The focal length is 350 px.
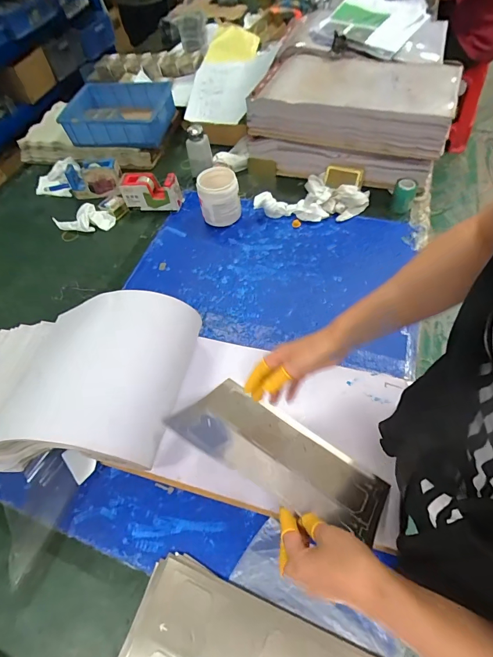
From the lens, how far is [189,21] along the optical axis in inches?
48.81

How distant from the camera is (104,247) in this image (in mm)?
855

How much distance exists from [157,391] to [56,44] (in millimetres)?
2137

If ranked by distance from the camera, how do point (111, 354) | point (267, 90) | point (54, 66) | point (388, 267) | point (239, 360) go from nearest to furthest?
point (111, 354), point (239, 360), point (388, 267), point (267, 90), point (54, 66)

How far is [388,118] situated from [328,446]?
72.1cm

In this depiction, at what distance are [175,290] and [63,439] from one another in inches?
16.50

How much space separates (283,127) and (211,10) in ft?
3.38

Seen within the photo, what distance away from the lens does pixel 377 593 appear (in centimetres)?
29.7

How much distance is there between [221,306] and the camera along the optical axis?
29.23 inches

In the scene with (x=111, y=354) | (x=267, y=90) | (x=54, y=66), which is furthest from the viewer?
(x=54, y=66)

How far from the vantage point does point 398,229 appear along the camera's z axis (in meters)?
0.82

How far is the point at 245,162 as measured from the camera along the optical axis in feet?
3.21

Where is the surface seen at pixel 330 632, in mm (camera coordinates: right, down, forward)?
(106, 383, 442)

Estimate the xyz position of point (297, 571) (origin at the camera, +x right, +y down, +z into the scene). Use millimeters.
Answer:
(50, 237, 343)

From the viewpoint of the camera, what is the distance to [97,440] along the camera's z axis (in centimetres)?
43.8

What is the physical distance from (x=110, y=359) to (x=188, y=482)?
8.63 inches

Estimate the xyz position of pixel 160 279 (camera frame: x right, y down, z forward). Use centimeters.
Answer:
(-19.4, -11.1, 79.3)

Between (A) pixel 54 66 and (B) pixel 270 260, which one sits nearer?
(B) pixel 270 260

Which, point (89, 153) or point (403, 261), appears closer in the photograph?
point (403, 261)

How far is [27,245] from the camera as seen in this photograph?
0.93m

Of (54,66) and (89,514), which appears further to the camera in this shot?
(54,66)

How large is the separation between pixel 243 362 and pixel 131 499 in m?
0.28

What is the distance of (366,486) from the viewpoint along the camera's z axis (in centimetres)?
49.9
